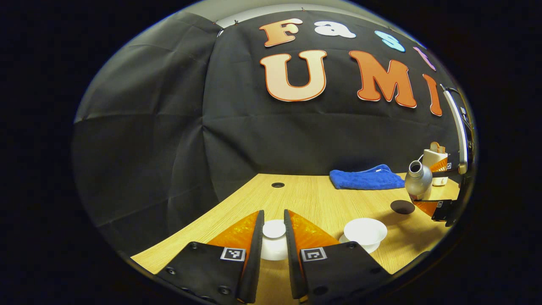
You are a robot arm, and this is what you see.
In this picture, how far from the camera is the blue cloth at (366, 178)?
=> Close to 478 mm.
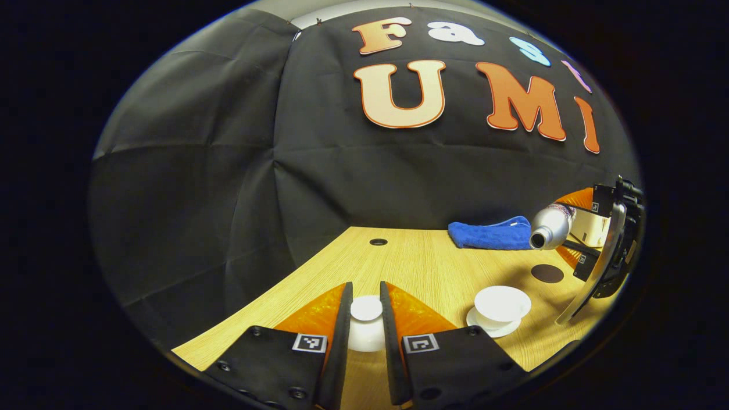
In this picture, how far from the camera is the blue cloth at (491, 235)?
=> Close to 485 mm.
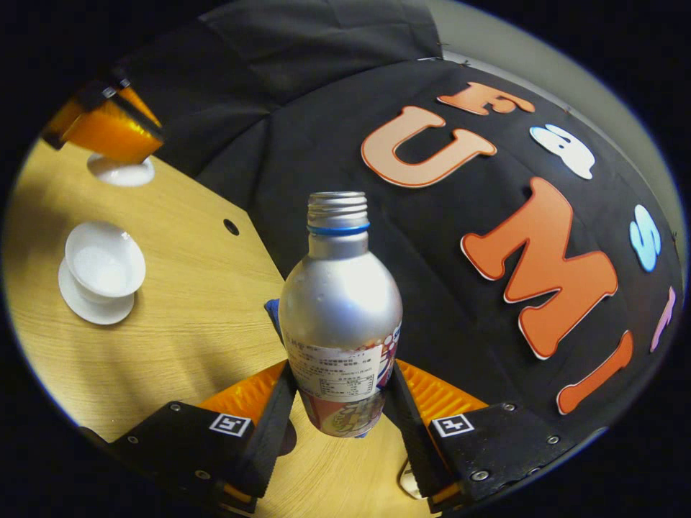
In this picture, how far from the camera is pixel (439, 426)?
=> Close to 61 mm.
